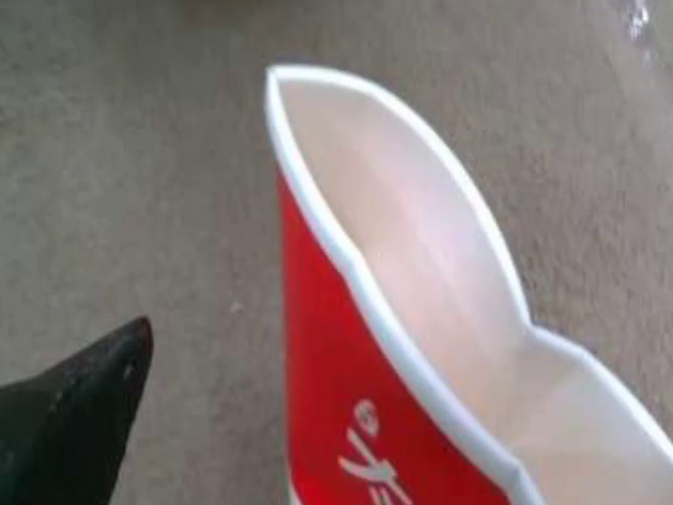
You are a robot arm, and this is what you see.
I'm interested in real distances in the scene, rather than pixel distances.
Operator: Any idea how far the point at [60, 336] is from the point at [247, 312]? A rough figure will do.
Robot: About 0.07 m.
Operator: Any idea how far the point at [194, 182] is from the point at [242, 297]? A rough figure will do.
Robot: About 0.05 m.
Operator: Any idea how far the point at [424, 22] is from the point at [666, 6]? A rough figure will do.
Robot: About 0.15 m.
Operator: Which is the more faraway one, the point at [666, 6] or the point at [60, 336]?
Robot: The point at [666, 6].
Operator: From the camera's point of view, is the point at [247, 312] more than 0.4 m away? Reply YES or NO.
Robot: NO.
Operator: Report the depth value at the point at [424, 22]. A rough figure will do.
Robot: About 0.32 m.
